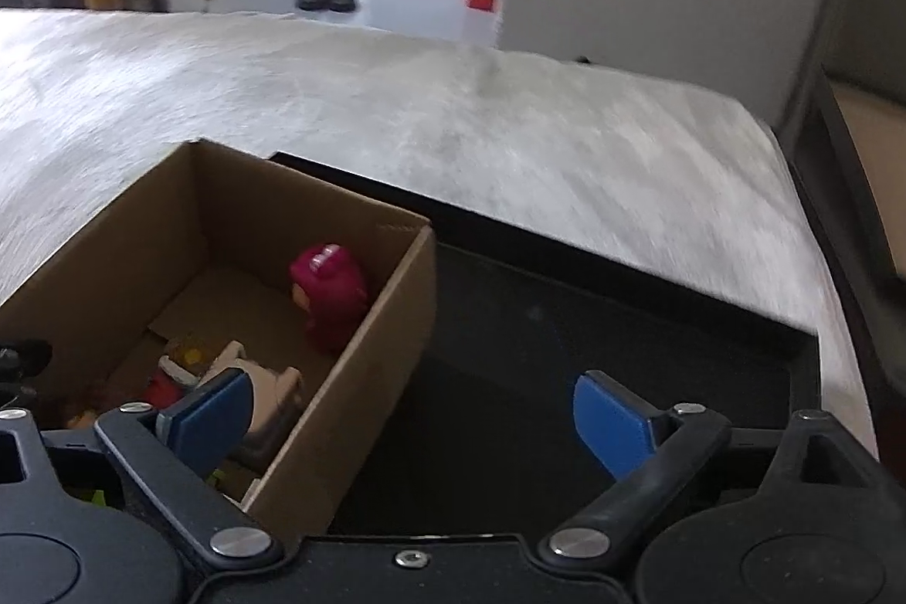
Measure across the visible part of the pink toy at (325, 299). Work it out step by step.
Real size ~ 3.1 cm
Endpoints: (302, 309), (365, 284)
Apparent size = sqrt((365 - 302)**2 + (309 - 284)**2) = 68 px
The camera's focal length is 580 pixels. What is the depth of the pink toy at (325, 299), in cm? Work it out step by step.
Distance = focal length * real size / apparent size = 580 * 3.1 / 68 = 26.4 cm
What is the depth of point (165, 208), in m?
0.27
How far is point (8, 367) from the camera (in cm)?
15.5
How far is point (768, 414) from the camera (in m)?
0.27
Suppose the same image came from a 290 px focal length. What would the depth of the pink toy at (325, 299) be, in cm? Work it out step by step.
Distance = focal length * real size / apparent size = 290 * 3.1 / 68 = 13.2 cm
